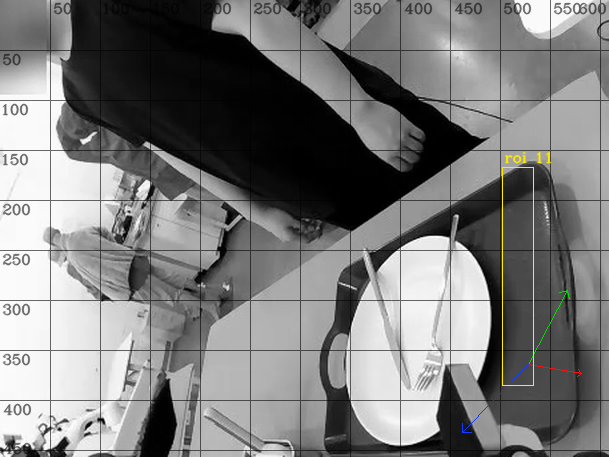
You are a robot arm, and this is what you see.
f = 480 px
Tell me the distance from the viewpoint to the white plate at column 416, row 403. approx. 51.8 cm
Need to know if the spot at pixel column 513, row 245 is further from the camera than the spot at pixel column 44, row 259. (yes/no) no
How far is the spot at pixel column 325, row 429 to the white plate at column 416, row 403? approx. 21.8 cm
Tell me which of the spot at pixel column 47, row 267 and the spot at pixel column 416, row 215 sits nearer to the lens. the spot at pixel column 416, row 215
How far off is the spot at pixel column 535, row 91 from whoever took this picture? approx. 165.3 cm
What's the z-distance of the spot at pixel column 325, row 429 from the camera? approx. 68.4 cm
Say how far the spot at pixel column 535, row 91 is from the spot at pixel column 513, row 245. approx. 144.2 cm
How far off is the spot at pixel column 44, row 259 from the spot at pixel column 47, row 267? approx. 9.2 cm
